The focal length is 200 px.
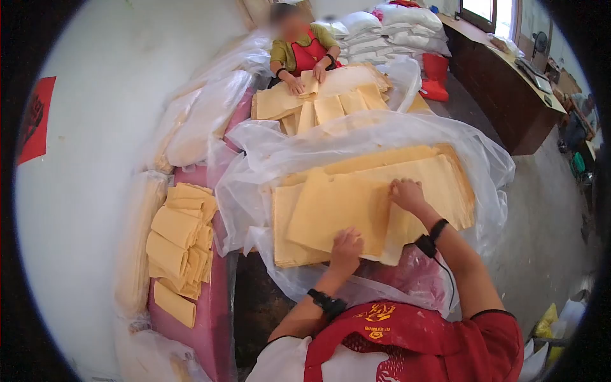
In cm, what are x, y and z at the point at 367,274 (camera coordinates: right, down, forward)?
(17.2, 25.0, 55.6)

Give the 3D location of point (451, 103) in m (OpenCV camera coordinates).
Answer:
(1.514, -0.981, 1.545)

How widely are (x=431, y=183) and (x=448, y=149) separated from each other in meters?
0.194

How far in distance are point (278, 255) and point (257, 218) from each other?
0.536 feet

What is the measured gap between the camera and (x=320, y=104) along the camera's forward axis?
0.859 metres

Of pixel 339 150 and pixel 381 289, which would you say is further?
pixel 339 150

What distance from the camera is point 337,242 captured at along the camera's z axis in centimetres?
51.3

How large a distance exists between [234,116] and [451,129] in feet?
3.434

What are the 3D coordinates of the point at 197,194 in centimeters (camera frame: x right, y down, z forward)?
(-47.4, 0.3, 71.2)

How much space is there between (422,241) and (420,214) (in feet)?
0.245

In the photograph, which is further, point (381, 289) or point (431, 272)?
point (431, 272)

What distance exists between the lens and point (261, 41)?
128.9 centimetres

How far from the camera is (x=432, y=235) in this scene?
423mm

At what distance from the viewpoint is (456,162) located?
588mm

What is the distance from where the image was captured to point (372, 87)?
870 millimetres

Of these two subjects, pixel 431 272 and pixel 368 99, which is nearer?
pixel 431 272

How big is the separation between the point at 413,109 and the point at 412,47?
145.3cm

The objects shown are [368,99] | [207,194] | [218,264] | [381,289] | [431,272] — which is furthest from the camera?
[368,99]

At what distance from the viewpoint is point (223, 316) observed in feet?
1.862

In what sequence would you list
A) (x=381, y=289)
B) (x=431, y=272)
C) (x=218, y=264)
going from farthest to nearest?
(x=218, y=264) > (x=431, y=272) > (x=381, y=289)

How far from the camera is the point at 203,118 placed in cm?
91.3

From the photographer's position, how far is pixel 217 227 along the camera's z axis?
0.669 meters

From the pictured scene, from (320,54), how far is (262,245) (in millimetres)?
1215
